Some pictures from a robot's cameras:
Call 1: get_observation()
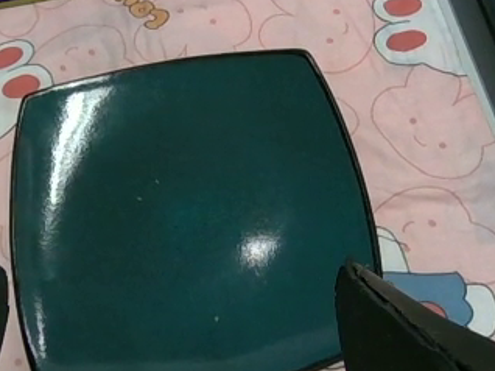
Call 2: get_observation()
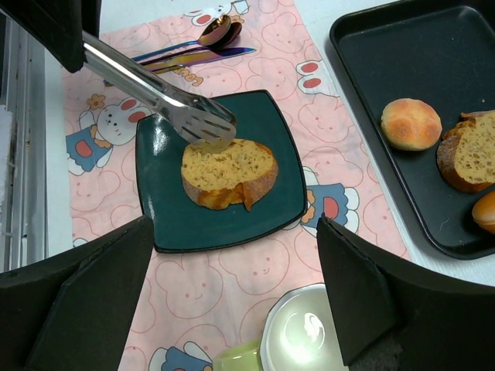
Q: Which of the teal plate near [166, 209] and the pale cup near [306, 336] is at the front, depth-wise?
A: The pale cup, I think.
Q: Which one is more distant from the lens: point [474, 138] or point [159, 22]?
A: That's point [159, 22].
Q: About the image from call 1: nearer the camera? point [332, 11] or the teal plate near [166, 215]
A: Going with the teal plate near [166, 215].
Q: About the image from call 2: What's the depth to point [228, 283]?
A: 322 mm or so.
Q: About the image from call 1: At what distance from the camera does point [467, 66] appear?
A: 376 mm or so.
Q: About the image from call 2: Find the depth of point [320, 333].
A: It's roughly 202 mm from the lens.
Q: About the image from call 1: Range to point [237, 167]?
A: Close to 329 mm.
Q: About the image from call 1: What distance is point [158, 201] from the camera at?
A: Depth: 322 mm.
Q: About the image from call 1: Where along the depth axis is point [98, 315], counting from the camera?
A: Roughly 298 mm from the viewpoint.
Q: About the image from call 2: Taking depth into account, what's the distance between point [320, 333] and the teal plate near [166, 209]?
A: Close to 208 mm.
